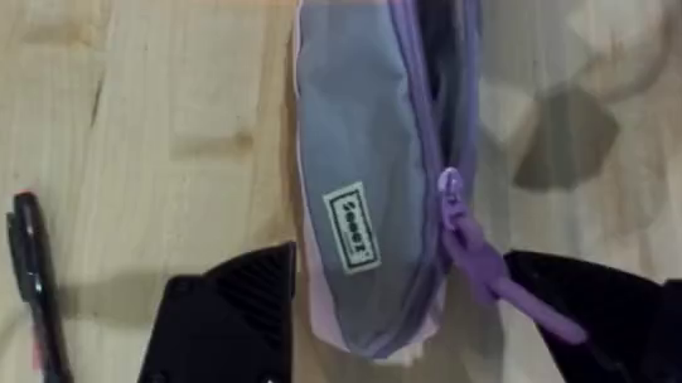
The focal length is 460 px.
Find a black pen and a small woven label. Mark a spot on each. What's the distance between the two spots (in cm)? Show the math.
Black pen: pixel (38, 320), depth ≈ 22.6 cm
Small woven label: pixel (352, 227), depth ≈ 21.0 cm
Offset across the image ≈ 15.9 cm
Depth offset = 22.6 − 21.0 = 1.6 cm
Straight-line distance = √(offset across the image² + depth offset²) = √(15.9² + 1.6²) = 16.0 cm
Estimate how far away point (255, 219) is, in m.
0.260
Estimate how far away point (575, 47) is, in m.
0.321
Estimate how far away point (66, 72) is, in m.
0.264
